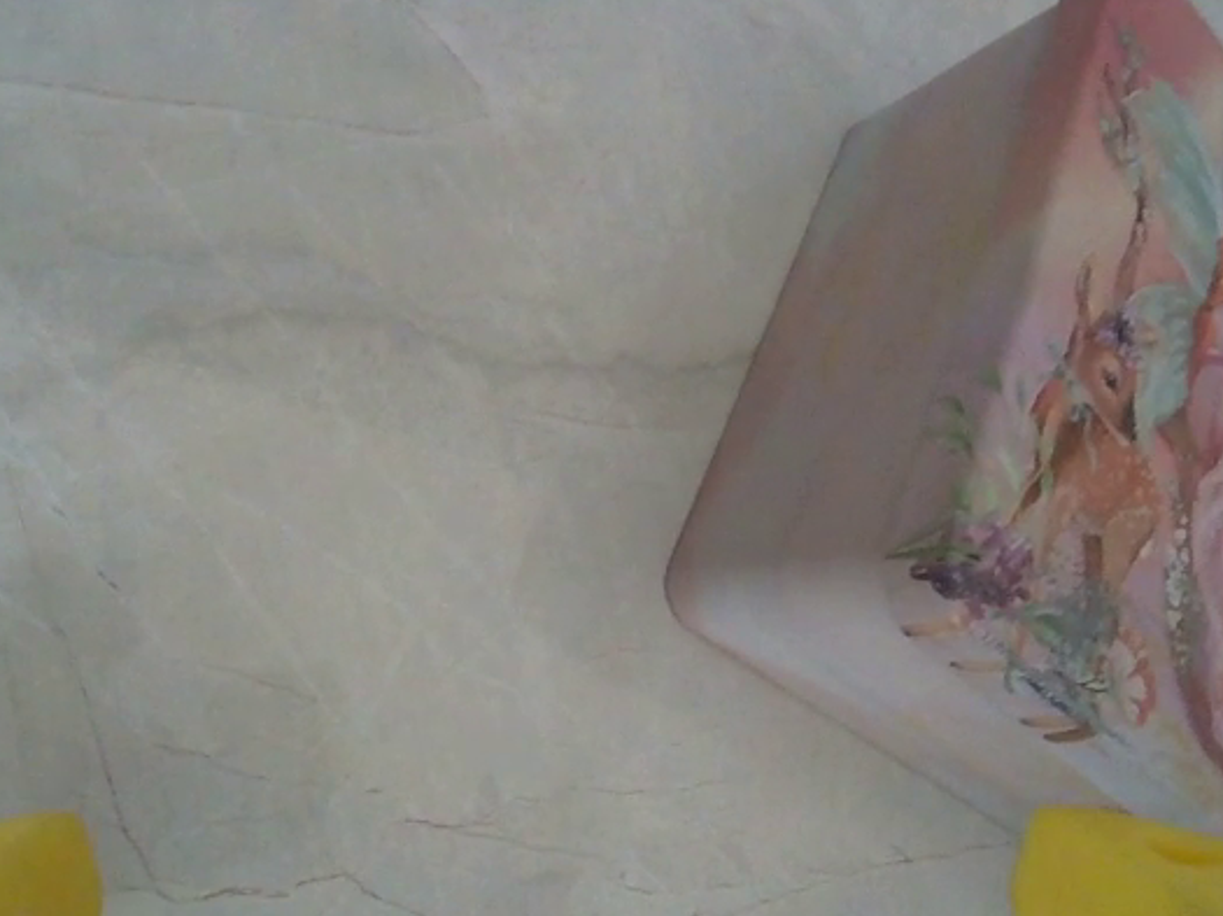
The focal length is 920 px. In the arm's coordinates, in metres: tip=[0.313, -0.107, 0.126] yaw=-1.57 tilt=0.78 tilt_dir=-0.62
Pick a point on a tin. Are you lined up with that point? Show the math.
Tin: pixel (1072, 418)
Spot straight below the gripper: (286, 759)
Offset right in the image ≈ 0.125 m
Offset up in the image ≈ 0.065 m
Image right, in the arm's axes = (cos(yaw), sin(yaw)) = (cos(-1.57), sin(-1.57)) = (0.001, -1.000)
Image up, in the arm's axes = (-sin(yaw), cos(yaw)) = (1.000, 0.001)
Move = offset right × image right + offset up × image up = 0.125 × (0.001, -1.000) + 0.065 × (1.000, 0.001) = (0.065, -0.125) m
Goal = tip + move = (0.313, -0.107) + (0.065, -0.125) = (0.378, -0.232) m
Length of the move = √(0.065² + (-0.125)²) = 0.141 m
Lined up (within 0.02 m)? 0.141 ≥ 0.02, so no
